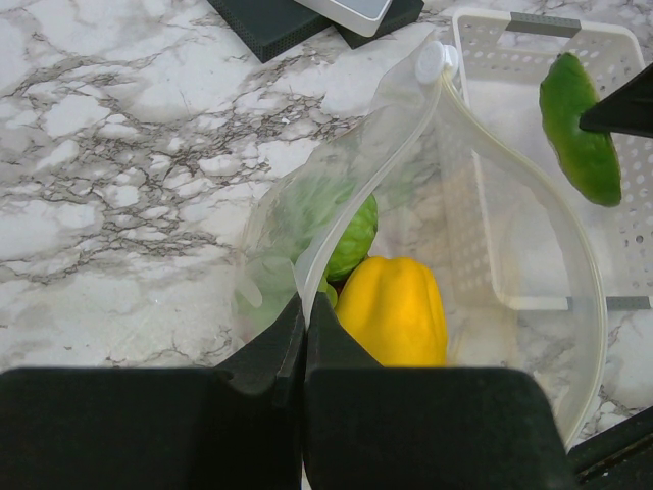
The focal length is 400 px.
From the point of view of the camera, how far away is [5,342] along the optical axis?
0.320m

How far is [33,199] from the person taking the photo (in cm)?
35.3

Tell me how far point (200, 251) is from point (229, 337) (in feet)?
0.270

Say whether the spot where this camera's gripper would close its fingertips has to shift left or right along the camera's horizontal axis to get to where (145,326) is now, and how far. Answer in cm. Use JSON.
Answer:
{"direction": "left", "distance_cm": 15.2}

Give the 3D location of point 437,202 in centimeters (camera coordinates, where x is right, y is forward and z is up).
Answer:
(11.3, 42.1, 5.0)

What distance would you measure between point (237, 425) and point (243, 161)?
1.230ft

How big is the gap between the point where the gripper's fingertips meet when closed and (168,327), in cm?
24.1

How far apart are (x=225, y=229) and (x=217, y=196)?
3.4 cm

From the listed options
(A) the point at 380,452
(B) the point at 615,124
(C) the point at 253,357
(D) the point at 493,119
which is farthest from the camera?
(D) the point at 493,119

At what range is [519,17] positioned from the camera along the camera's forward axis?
15.67 inches

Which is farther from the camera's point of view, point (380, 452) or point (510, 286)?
point (510, 286)

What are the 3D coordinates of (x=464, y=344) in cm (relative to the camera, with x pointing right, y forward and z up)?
(13.0, 38.5, -9.1)

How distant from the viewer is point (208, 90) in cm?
41.0

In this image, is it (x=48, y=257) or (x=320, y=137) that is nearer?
(x=48, y=257)

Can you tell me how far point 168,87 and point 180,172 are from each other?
0.313 ft

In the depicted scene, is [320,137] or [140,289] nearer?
[140,289]

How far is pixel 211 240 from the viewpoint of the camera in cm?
37.0

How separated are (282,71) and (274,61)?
15 millimetres

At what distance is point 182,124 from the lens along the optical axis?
396mm

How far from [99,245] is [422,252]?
0.993 ft

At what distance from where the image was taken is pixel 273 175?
398 mm

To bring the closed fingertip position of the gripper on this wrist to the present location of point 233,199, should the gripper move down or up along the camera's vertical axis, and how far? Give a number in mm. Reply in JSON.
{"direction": "up", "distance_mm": 67}

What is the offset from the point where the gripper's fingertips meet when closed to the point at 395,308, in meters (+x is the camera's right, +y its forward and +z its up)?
(0.044, 0.081, -0.015)

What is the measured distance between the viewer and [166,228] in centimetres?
36.6

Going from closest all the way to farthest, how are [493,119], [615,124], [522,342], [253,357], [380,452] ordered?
1. [380,452]
2. [253,357]
3. [615,124]
4. [522,342]
5. [493,119]

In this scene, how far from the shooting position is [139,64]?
0.405 meters

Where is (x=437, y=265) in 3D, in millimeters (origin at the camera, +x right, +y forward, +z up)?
(108, 402, -16)
